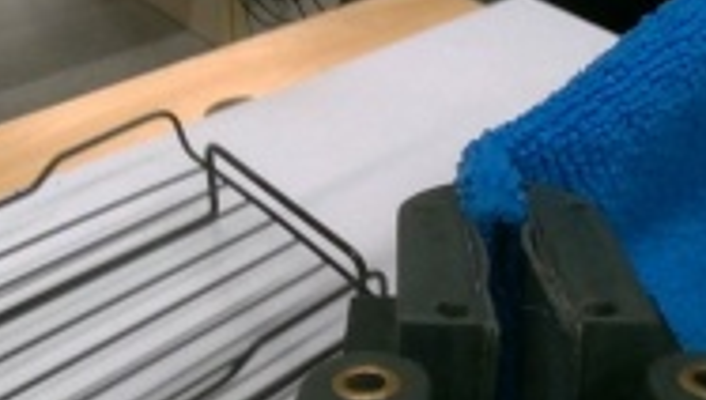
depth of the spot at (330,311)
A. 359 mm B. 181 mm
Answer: A.
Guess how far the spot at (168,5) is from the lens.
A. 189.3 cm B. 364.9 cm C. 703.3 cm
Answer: A.
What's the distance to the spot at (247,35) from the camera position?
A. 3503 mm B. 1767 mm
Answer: B.
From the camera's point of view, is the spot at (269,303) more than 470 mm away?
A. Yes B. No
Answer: B.
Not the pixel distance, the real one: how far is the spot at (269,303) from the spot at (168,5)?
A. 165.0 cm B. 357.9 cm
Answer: A.
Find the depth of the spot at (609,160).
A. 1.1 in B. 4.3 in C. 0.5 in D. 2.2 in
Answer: B.
